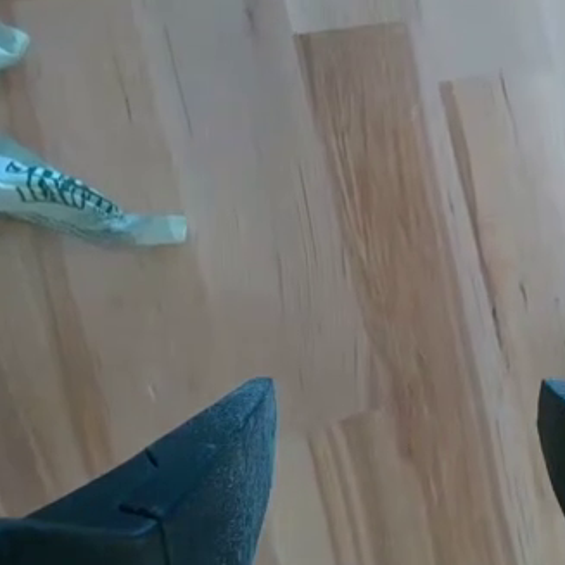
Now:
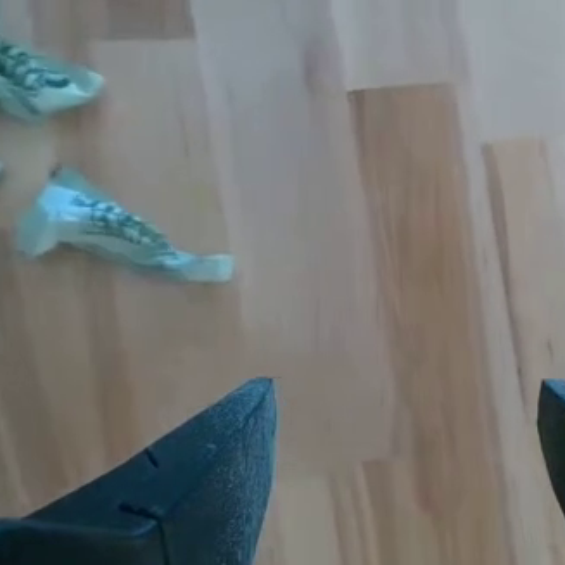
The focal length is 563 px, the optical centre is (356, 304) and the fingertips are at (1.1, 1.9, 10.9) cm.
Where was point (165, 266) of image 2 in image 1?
[112, 230]
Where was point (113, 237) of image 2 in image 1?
[54, 203]
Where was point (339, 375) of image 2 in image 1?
[309, 332]
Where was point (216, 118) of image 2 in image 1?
[156, 69]
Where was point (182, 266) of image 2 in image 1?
[131, 229]
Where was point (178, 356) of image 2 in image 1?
[140, 324]
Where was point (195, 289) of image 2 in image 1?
[147, 252]
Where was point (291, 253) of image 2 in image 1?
[247, 208]
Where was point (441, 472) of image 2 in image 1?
[421, 422]
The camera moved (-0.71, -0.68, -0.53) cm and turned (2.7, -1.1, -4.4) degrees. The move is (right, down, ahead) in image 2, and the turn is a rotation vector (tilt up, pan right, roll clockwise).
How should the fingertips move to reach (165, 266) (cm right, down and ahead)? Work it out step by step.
Same point in image 1: (112, 230)
Lens distortion: small
Corrected for the turn = (112, 230) rotated by (-2.7, 1.1, 4.4) degrees = (131, 240)
Shift in x = 131 − 165 = -34 px
Pixels from centre = 131 − 356 = -225 px
Depth = (focal length × move right − pixels from centre × move ahead) ÷ shift = (563 × (-0.71) − (-225) × (-0.53)) ÷ (-34) = (-399.73 − 119.25) ÷ (-34) = -518.98 ÷ (-34) = 15.3 cm
Right of the camera = (x − centre x) × depth ÷ focal length = (165 − 356) × 15.3 ÷ 563 = -5.2 cm
Down from the camera = (y − centre y) × depth ÷ focal length = (266 − 304) × 15.3 ÷ 563 = -1.0 cm
From the fingertips = (right, down, depth) − fingertips = (-5.2, -1.0, 15.3) − (1.1, 1.9, 10.9) = (-6.3, -2.9, 4.4) cm
Between the fingers? no
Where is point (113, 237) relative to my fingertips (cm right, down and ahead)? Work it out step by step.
Same point in image 1: (54, 203)
Lens distortion: small
Corrected for the turn = (54, 203) rotated by (-2.7, 1.1, 4.4) degrees = (78, 209)
Shift in x = 78 − 113 = -35 px
Pixels from centre = 78 − 356 = -278 px
Depth = (focal length × move right − pixels from centre × move ahead) ÷ shift = (563 × (-0.71) − (-278) × (-0.53)) ÷ (-35) = (-399.73 − 147.34) ÷ (-35) = -547.07 ÷ (-35) = 15.6 cm
Right of the camera = (x − centre x) × depth ÷ focal length = (113 − 356) × 15.6 ÷ 563 = -6.7 cm
Down from the camera = (y − centre y) × depth ÷ focal length = (237 − 304) × 15.6 ÷ 563 = -1.9 cm
From the fingertips = (right, down, depth) − fingertips = (-6.7, -1.9, 15.6) − (1.1, 1.9, 10.9) = (-7.8, -3.8, 4.7) cm
Between the fingers? no
